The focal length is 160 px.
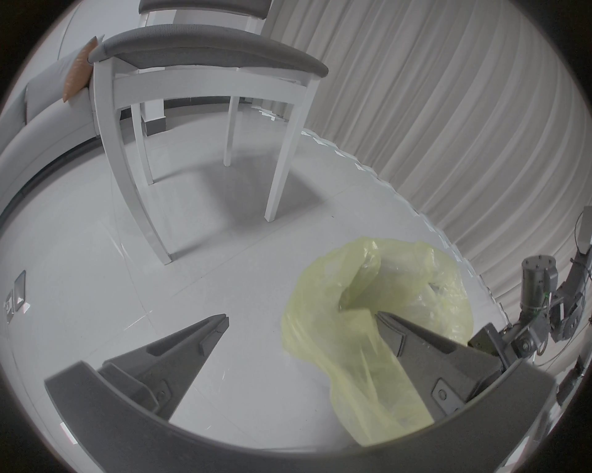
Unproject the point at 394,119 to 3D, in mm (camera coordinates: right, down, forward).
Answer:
(727, -873, 888)

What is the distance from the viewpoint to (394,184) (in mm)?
1126

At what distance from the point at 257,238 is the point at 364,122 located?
1269 mm

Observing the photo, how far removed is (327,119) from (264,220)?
48.05 inches

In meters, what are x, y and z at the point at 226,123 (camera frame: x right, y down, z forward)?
(-0.540, -0.875, 1.006)

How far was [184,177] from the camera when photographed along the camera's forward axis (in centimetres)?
53.5

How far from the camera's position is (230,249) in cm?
42.6

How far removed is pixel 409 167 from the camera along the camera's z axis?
98.7 centimetres

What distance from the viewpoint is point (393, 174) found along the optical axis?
1.11m

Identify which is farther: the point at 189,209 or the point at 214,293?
the point at 189,209

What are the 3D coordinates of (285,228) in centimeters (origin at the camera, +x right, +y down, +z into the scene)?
(-3.7, -2.7, 53.5)

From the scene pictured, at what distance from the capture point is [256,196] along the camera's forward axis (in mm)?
587

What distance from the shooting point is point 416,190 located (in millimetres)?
1035

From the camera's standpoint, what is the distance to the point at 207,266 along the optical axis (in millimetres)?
375

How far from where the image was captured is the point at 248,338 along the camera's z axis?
12.05 inches

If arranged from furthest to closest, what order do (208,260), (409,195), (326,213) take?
(409,195) → (326,213) → (208,260)

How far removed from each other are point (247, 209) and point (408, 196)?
4.029ft

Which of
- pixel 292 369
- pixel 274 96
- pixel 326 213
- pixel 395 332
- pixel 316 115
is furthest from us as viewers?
pixel 316 115

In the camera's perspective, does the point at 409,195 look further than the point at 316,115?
No

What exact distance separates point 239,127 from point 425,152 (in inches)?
54.25

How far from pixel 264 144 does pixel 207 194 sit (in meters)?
0.60

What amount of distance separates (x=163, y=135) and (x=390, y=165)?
158.1 centimetres

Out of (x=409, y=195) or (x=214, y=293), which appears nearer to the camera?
(x=214, y=293)
